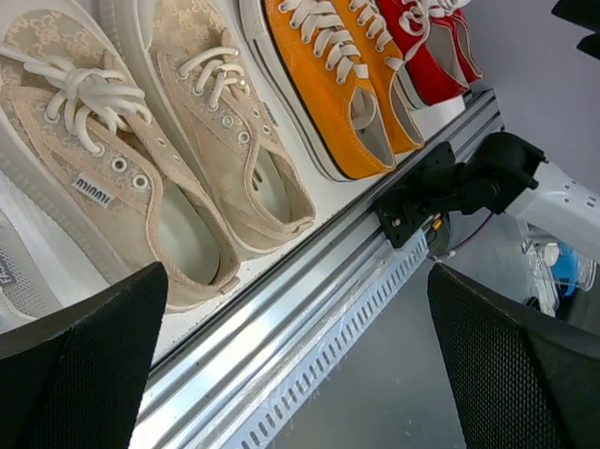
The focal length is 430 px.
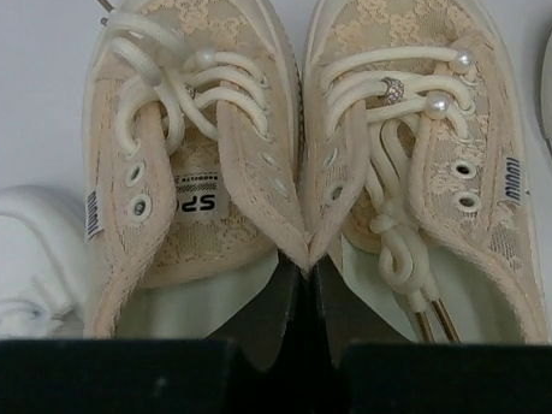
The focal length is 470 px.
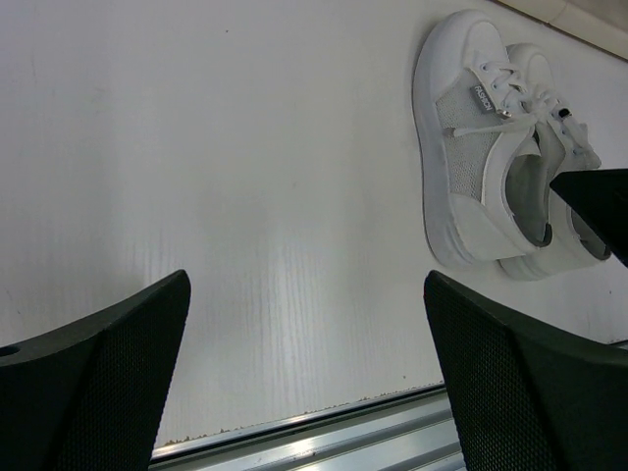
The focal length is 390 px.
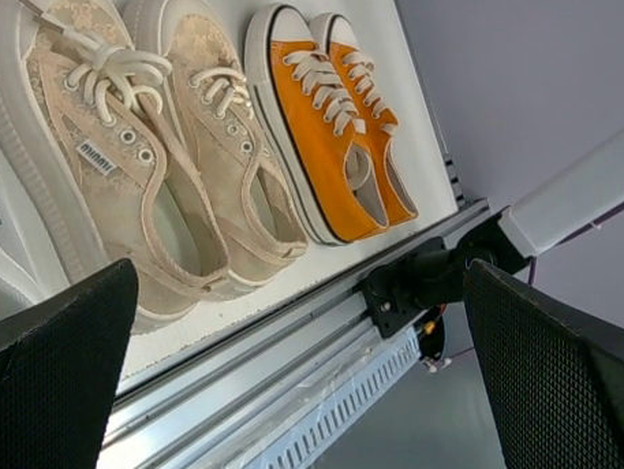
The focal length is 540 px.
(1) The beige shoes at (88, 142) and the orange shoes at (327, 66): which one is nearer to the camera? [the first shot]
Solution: The beige shoes
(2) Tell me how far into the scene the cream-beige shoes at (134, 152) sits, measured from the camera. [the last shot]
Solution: 31.4 cm
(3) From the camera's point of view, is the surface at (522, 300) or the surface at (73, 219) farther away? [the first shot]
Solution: The surface at (522, 300)
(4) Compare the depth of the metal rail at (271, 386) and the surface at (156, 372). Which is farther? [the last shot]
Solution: The metal rail at (271, 386)
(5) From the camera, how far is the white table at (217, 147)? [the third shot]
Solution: 26.4 cm
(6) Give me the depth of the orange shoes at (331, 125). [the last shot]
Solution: 50.5 cm
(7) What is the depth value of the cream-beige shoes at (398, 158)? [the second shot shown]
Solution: 17.7 cm
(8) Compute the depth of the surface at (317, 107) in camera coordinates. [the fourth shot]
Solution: 50.4 cm
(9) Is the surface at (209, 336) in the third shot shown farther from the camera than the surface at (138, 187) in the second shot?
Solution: Yes
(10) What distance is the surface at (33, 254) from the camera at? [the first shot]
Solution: 28.8 cm
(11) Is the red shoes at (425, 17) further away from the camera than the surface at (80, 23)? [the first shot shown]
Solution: Yes
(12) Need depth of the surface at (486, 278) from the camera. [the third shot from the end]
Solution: 14.6 cm
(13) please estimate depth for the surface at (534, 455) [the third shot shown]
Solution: 8.0 cm
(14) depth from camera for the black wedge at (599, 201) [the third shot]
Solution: 24.4 cm
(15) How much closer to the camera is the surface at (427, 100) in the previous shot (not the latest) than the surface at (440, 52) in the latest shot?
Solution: 53.2 cm
